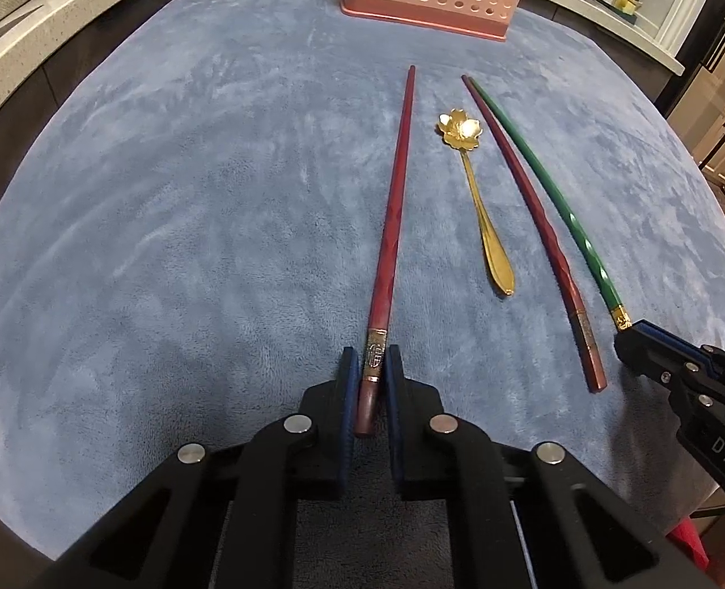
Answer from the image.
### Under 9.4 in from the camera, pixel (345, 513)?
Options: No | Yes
Yes

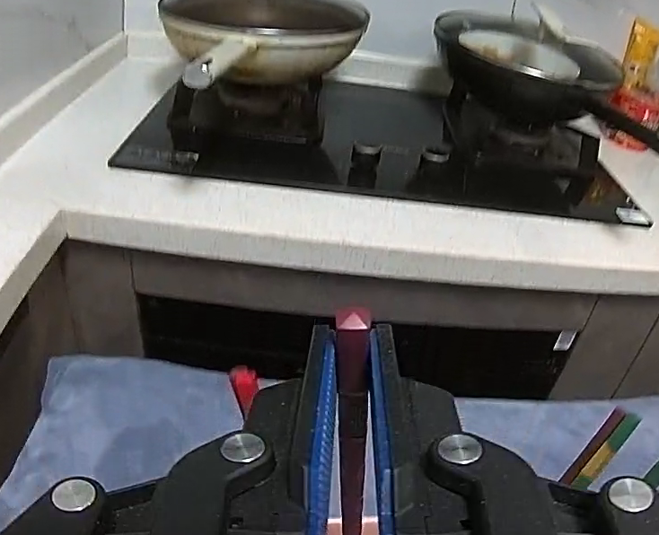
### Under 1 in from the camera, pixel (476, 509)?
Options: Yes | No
No

